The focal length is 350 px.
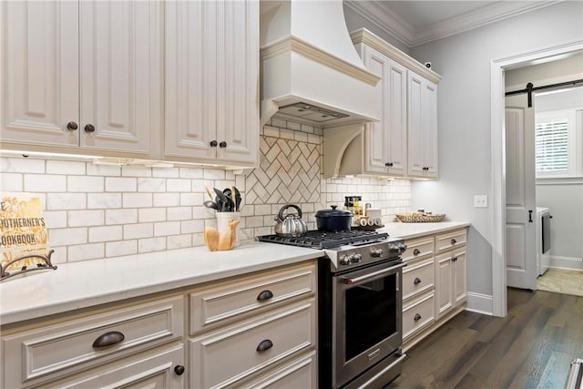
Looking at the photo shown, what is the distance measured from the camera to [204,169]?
2.15 m

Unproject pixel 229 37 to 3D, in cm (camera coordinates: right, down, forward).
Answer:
(-34, -85, 190)

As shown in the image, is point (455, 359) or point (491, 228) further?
point (491, 228)

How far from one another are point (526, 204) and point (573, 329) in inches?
67.9

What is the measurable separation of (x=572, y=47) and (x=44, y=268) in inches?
167

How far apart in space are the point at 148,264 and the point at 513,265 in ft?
15.2

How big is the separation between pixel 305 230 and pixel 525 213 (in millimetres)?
3490

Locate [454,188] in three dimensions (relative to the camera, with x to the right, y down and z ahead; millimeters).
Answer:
(1774, -70, 3818)

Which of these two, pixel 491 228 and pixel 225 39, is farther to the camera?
pixel 491 228

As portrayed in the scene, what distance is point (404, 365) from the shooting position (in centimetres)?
254

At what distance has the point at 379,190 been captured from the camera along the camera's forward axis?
12.0ft

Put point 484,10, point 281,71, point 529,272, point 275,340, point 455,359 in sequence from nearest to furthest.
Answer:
1. point 275,340
2. point 281,71
3. point 455,359
4. point 484,10
5. point 529,272

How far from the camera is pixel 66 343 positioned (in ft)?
3.53

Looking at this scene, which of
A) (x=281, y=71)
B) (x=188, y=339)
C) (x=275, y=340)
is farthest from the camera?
(x=281, y=71)

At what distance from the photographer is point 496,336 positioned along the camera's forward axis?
3.01 m

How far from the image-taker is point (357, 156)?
2.87 meters

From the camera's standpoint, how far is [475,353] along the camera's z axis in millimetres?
2703

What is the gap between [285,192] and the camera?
2652 mm

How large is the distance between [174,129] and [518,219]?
4.47 metres

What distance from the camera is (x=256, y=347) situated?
162 centimetres

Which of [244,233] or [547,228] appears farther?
[547,228]

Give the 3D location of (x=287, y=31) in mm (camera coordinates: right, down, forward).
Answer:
(-24, -963, 2068)

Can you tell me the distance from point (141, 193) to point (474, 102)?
11.2 feet
